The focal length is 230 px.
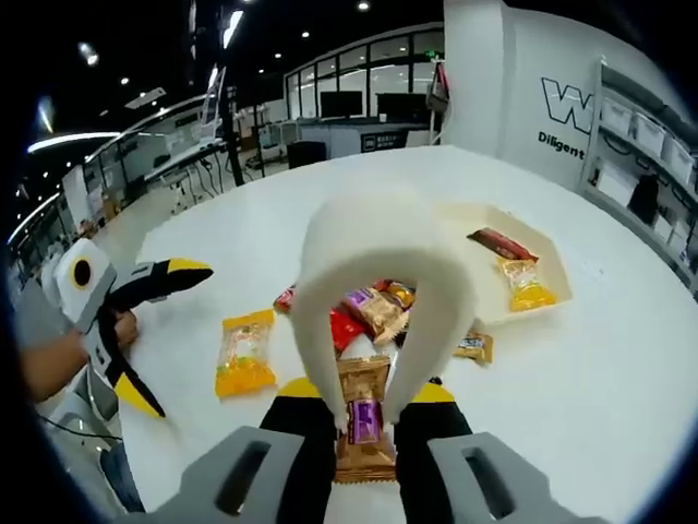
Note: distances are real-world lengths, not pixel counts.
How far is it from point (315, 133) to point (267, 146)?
82.40 inches

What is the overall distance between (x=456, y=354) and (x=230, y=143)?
885 mm

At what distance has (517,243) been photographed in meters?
0.241

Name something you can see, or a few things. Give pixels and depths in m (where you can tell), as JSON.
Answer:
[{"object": "cream container", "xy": [558, 278], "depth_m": 0.177}, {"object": "brown snack packet", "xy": [362, 420]}]

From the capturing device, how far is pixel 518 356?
0.152 metres

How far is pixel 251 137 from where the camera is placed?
3.676 metres

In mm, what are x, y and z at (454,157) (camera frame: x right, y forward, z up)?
(320, 685, 405)

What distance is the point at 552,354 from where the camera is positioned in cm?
14.6

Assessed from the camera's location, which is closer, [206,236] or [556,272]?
[556,272]

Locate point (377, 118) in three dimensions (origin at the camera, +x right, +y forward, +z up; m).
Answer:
(0.168, 2.085, 1.687)

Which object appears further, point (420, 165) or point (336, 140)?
point (336, 140)

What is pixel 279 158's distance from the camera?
12.085ft

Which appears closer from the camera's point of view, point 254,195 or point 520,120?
point 254,195

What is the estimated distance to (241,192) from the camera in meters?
0.454

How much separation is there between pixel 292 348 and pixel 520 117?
8.992 feet

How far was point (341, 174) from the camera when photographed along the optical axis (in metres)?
0.502

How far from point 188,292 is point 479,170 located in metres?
0.737

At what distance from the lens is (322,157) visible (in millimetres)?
2309
